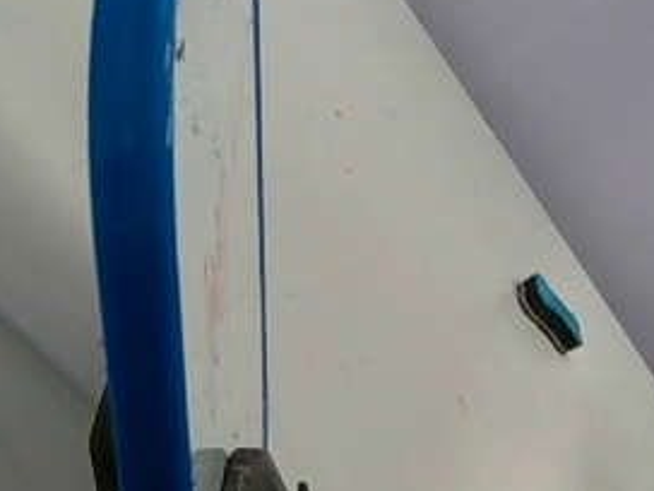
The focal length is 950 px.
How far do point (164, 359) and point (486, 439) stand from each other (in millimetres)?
555

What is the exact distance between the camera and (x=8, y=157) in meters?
0.372

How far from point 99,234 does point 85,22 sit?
0.433 metres

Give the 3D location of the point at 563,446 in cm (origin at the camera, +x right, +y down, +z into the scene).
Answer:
(17.7, 15.1, 71.2)

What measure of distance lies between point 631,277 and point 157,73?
1082mm

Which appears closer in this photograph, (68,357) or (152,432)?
(152,432)

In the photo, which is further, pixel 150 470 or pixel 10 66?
pixel 10 66

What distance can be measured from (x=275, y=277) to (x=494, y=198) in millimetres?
464

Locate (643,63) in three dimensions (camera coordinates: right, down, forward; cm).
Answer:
(32.8, -18.6, 104.3)

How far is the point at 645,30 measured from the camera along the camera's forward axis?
3.398ft

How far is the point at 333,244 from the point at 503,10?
589 millimetres

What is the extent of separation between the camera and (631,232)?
3.555 feet

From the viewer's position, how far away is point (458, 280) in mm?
722

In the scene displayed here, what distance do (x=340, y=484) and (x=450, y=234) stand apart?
0.357 metres

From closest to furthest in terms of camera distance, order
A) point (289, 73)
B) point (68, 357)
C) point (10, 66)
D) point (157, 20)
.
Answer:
point (157, 20) → point (68, 357) → point (10, 66) → point (289, 73)

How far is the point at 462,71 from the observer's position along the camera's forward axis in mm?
1099

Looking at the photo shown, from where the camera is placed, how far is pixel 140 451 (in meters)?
0.076

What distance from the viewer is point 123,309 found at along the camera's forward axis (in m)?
0.074

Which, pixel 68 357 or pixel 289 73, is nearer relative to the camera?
pixel 68 357

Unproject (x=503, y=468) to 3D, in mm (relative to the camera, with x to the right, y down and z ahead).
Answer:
(113, 143, 603)

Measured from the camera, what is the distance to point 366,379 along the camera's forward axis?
0.515m

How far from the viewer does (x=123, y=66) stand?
0.238 ft

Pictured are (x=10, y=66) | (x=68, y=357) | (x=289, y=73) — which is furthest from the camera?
(x=289, y=73)
